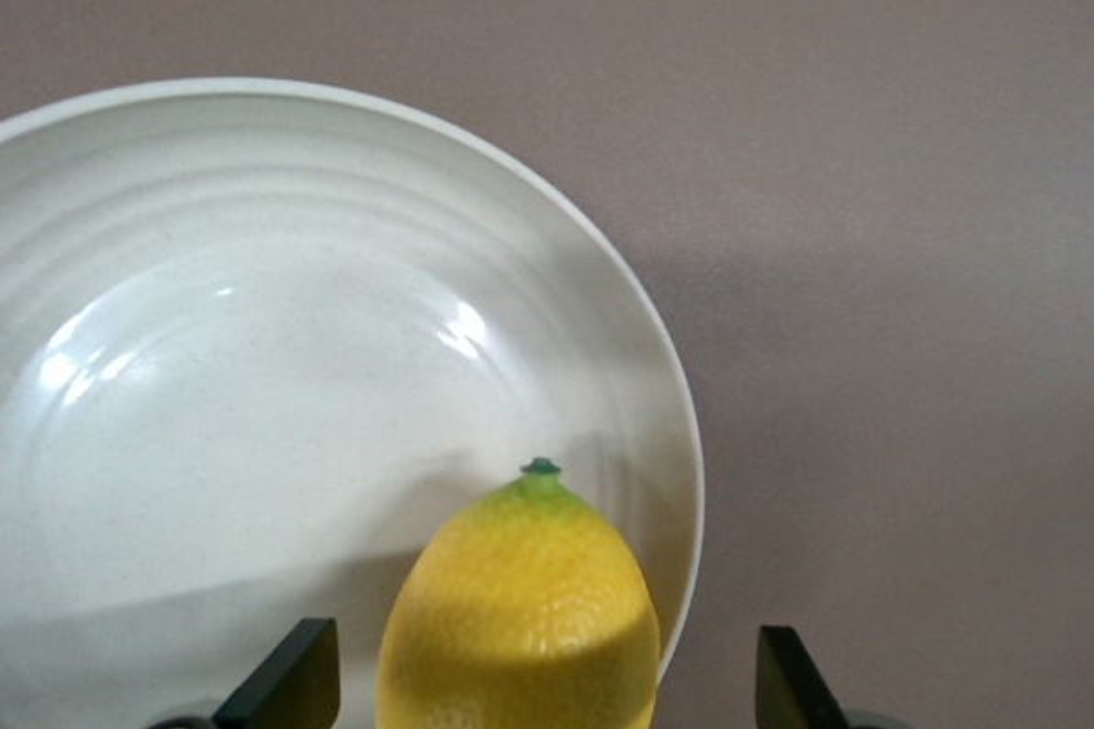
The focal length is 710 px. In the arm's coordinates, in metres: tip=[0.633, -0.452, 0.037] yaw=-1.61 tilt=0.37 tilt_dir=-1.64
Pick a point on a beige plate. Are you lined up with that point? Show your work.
Beige plate: at (276, 364)
Where the gripper would land: (548, 658)
Gap right in the picture ≈ -0.056 m
Gap up in the picture ≈ 0.069 m
Picture right, in the arm's axes = (cos(yaw), sin(yaw)) = (cos(-1.61), sin(-1.61)) = (-0.039, -0.999)
Picture up, in the arm's axes = (-sin(yaw), cos(yaw)) = (0.999, -0.039)
Move = gap right × picture right + gap up × picture up = -0.056 × (-0.039, -0.999) + 0.069 × (0.999, -0.039) = (0.071, 0.053) m
New position = tip + move = (0.633, -0.452) + (0.071, 0.053) = (0.704, -0.399) m
Length of the move = √(0.071² + 0.053²) = 0.089 m
Lined up (within 0.02 m)? 0.089 ≥ 0.02, so no
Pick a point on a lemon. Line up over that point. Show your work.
Lemon: at (520, 654)
Where the gripper would land: (548, 658)
Gap right in the picture ≈ -0.014 m
Gap up in the picture ≈ 0.014 m
Picture right, in the arm's axes = (cos(yaw), sin(yaw)) = (cos(-1.61), sin(-1.61)) = (-0.039, -0.999)
Picture up, in the arm's axes = (-sin(yaw), cos(yaw)) = (0.999, -0.039)
Move = gap right × picture right + gap up × picture up = -0.014 × (-0.039, -0.999) + 0.014 × (0.999, -0.039) = (0.015, 0.013) m
New position = tip + move = (0.633, -0.452) + (0.015, 0.013) = (0.648, -0.439) m
Length of the move = √(0.015² + 0.013²) = 0.01985 m
Lined up before the move (within 0.02 m)? 0.01985 < 0.02, so yes
